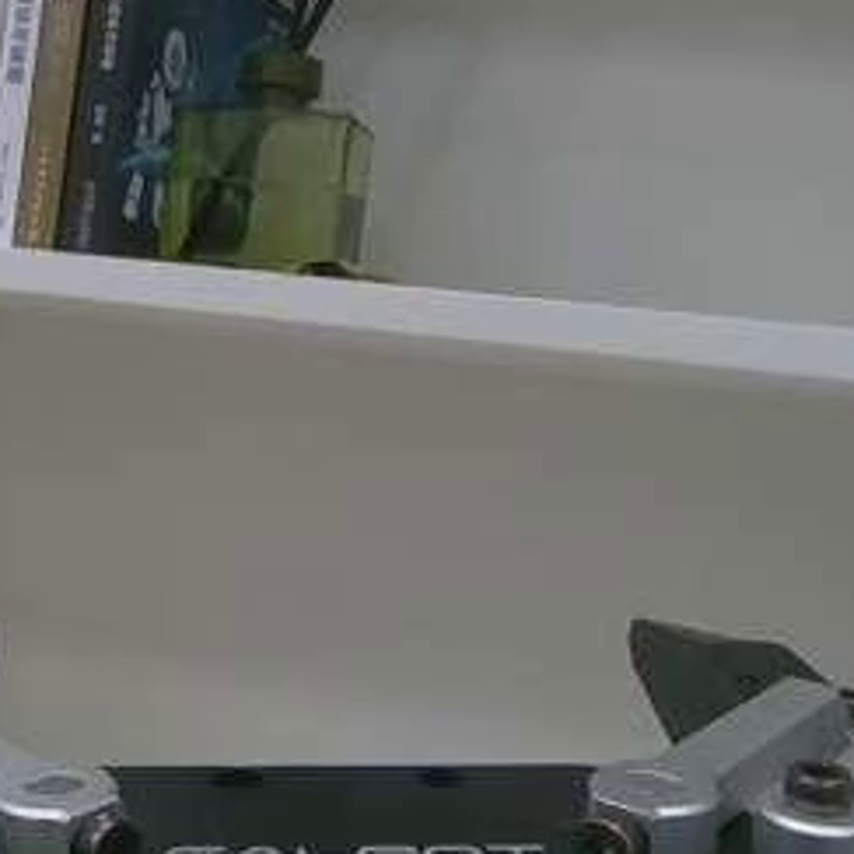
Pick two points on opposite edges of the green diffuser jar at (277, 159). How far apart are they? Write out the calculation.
Actual span: about 9.5 cm
Edges: (175, 147), (369, 171)
Span in pixels = sqrt((369 - 175)^2 + (171 - 147)^2) = 195 px
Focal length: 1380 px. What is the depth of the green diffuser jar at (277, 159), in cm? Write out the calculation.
Distance = focal length * actual span / span in pixels = 1380 * 9.5 / 195 = 67.2 cm
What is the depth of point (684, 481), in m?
0.713
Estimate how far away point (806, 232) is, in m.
0.706
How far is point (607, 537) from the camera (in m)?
0.722
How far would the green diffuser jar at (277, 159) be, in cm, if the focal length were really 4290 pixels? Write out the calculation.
Distance = focal length * actual span / span in pixels = 4290 * 9.5 / 195 = 209.0 cm
